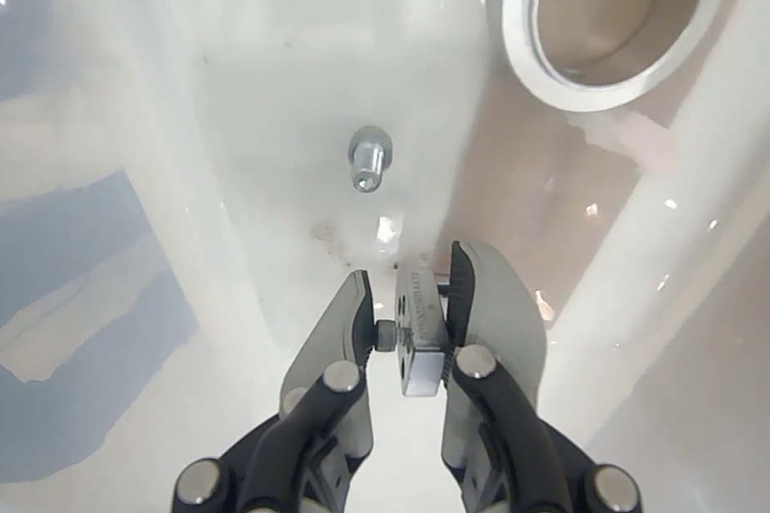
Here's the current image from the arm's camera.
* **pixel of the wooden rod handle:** Not in frame.
* **the short bolt seen at [371, 158] tip-to-tip length:** 1.9 cm.
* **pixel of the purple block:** Not in frame.
* **small metal block position in the image:** [418, 341]
